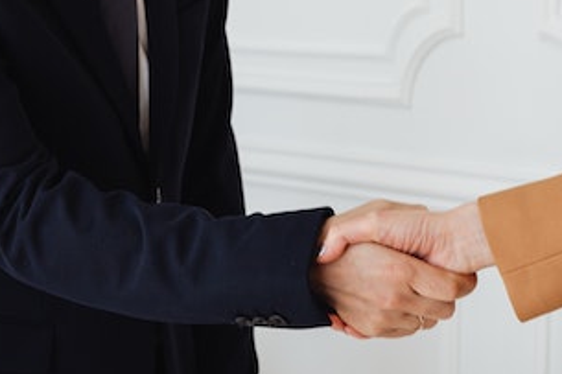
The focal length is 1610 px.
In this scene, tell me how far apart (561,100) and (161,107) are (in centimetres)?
98

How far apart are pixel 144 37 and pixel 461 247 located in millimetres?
476

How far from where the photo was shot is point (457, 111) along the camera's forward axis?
9.28 feet

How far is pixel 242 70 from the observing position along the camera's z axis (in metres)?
3.32

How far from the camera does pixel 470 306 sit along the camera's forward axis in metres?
2.87

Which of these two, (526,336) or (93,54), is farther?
(526,336)

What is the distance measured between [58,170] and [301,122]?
1.49 m

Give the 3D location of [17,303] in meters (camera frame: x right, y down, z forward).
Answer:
(-0.29, 0.13, 1.77)

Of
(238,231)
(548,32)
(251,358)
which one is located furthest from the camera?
(548,32)

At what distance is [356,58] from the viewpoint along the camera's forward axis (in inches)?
120

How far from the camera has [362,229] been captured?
1715 millimetres

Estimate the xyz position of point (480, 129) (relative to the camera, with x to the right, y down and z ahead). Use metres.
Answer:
(0.34, -0.10, 2.79)

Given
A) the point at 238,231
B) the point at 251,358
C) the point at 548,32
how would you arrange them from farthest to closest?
the point at 548,32, the point at 251,358, the point at 238,231

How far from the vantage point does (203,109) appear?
6.68 feet

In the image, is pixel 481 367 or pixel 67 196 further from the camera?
pixel 481 367

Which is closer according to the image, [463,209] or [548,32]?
[463,209]

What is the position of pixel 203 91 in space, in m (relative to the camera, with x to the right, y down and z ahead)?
(-0.10, -0.12, 2.03)

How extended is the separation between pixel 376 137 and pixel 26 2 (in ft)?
4.42

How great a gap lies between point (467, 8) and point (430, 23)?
92 millimetres

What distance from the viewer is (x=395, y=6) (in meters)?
2.97

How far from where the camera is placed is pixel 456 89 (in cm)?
283

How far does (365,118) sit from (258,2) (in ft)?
1.31

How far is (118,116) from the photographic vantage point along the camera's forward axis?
1802 mm
